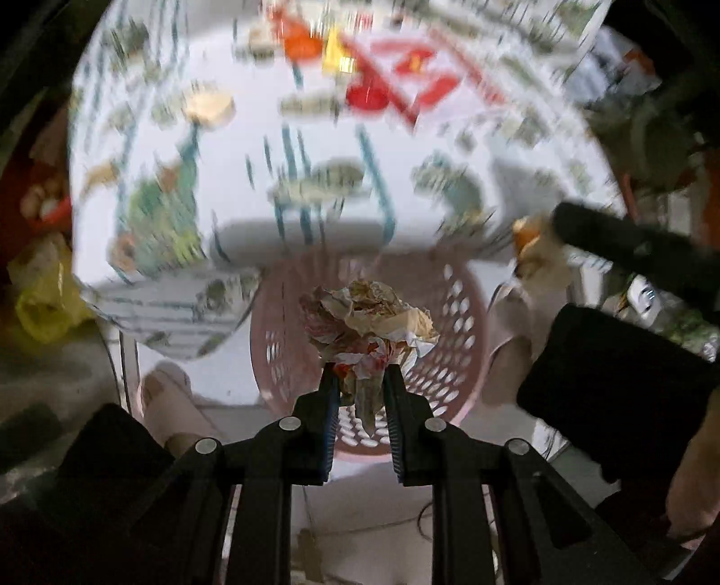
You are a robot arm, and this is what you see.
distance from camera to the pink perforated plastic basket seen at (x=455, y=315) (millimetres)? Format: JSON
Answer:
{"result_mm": 320}
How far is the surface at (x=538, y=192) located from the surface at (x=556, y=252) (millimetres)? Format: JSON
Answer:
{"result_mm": 116}
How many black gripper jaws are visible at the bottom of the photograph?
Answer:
There are two black gripper jaws visible.
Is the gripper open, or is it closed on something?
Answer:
The gripper is closed on an item held between its tips.
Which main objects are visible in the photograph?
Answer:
The photograph shows a crumpled wad of paper-like material, a pink perforated basket, a white patterned cloth, a yellow plastic bag and a person's feet.
